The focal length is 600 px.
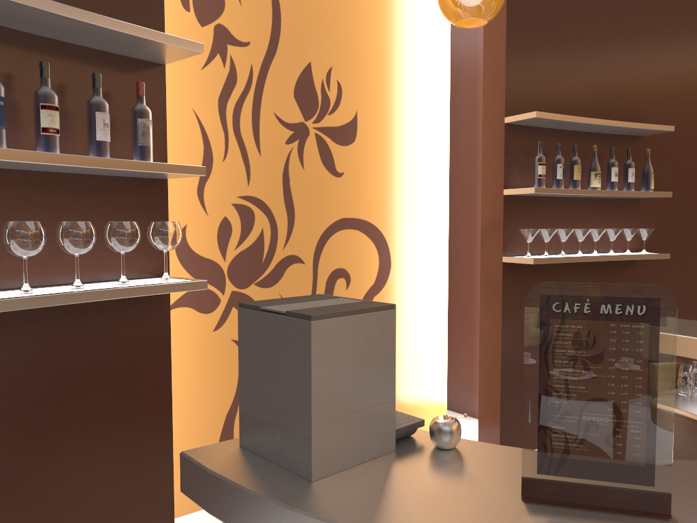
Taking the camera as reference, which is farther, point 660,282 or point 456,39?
point 456,39

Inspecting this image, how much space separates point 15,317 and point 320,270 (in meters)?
2.11

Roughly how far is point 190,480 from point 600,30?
158 inches

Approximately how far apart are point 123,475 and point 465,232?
3440mm

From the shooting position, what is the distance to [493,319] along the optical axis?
3.90m

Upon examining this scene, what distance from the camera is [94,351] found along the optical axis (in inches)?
86.2

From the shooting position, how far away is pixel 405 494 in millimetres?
1164

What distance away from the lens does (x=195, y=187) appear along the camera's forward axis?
10.8 feet

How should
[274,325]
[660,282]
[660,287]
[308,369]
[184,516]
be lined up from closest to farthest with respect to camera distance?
1. [660,287]
2. [308,369]
3. [274,325]
4. [184,516]
5. [660,282]

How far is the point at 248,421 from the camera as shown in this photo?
1.39 metres

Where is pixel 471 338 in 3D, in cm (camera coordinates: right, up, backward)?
(102, -64, -502)

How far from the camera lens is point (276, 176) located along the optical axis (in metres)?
3.62

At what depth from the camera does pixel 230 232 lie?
345cm

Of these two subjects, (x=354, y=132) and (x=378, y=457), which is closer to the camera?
(x=378, y=457)

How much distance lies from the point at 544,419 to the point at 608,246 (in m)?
3.48

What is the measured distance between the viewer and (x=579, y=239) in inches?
156

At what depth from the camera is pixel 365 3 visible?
3.99 metres

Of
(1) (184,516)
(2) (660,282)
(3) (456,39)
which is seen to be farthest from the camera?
(3) (456,39)

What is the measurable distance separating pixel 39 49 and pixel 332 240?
2.20 meters

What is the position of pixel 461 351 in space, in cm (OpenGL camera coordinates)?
(95, -76, -510)

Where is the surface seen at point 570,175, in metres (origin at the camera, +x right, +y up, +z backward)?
(1.43, 0.56, -3.90)

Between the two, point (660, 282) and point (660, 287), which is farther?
point (660, 282)

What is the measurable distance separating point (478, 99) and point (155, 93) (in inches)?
125
